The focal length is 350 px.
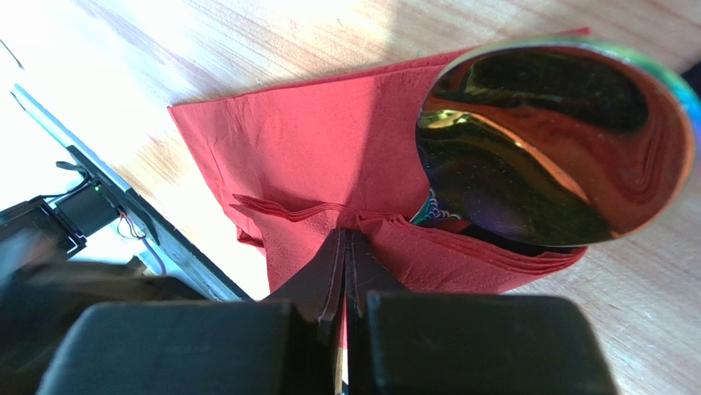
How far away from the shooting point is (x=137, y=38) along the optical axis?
172 millimetres

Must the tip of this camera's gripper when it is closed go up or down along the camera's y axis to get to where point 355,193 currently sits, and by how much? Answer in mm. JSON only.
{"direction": "up", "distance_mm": 18}

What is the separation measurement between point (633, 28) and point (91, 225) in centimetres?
59.6

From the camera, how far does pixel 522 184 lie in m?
0.079

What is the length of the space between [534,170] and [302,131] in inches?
3.11

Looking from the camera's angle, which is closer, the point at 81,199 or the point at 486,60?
the point at 486,60

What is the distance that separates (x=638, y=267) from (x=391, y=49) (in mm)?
76

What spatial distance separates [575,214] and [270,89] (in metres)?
0.103

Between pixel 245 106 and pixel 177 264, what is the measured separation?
45.1 cm

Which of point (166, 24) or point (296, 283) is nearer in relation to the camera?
point (296, 283)

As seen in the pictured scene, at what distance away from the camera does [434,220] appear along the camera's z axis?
0.106m

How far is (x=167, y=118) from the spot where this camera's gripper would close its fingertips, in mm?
139

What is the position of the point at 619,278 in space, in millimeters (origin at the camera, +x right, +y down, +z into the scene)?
(66, 20, 84)

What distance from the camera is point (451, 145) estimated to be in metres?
0.086

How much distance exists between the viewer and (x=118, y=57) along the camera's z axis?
203 mm

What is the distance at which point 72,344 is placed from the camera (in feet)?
0.106

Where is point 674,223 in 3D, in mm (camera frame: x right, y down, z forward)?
(65, 5, 69)

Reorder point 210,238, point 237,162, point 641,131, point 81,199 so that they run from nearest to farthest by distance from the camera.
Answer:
point 641,131 < point 237,162 < point 210,238 < point 81,199

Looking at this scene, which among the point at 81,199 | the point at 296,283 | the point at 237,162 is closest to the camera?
the point at 296,283

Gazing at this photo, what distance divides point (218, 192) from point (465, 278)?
0.161 metres

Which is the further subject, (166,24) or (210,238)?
(210,238)

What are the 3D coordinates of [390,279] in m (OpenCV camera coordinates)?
(0.011, 0.022, 0.092)

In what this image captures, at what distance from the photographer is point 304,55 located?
0.107 m

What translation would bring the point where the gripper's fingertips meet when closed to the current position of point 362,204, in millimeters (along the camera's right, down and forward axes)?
(7, -14, -20)

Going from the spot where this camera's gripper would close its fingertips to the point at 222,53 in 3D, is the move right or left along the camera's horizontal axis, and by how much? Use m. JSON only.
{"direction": "left", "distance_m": 0.046}

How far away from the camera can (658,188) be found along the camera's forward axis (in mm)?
65

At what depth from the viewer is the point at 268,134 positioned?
14.4 centimetres
